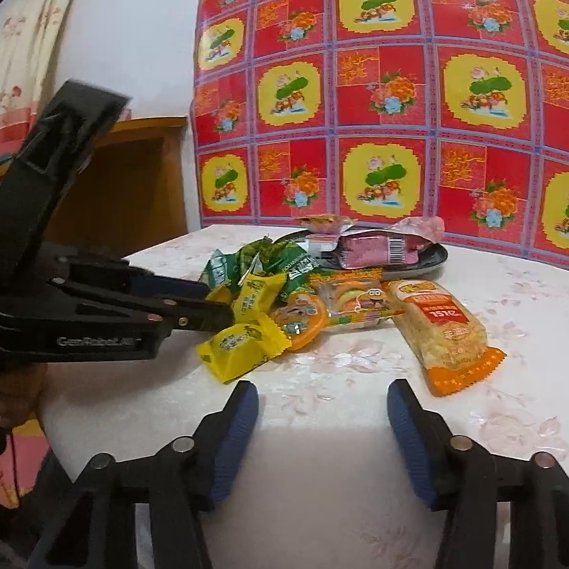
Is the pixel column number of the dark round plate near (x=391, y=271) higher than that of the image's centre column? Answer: Yes
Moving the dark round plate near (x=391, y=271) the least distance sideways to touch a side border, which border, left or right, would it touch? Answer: Right
